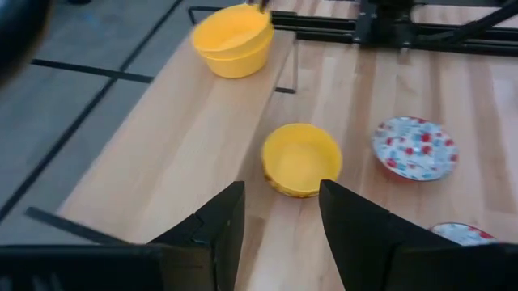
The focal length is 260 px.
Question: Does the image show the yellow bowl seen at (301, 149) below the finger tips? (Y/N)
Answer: N.

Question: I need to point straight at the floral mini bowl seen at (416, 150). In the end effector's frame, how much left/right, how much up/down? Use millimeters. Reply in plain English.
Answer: Aligning the claw with the floral mini bowl seen at (416, 150) in the gripper's own frame takes 255 millimeters right and 100 millimeters down.

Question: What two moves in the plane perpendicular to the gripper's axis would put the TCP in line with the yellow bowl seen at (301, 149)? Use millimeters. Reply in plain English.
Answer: In the end effector's frame, pointing the fingers straight at the yellow bowl seen at (301, 149) calls for a shift of 58 millimeters right and 101 millimeters down.

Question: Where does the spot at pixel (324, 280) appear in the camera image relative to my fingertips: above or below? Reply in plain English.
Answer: The spot at pixel (324, 280) appears below the fingertips in the camera image.

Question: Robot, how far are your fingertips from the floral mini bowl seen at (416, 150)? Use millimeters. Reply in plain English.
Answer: Straight-line range from the fingertips to the floral mini bowl seen at (416, 150): 422 millimeters.

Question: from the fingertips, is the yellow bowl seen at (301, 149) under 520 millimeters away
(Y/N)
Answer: Y

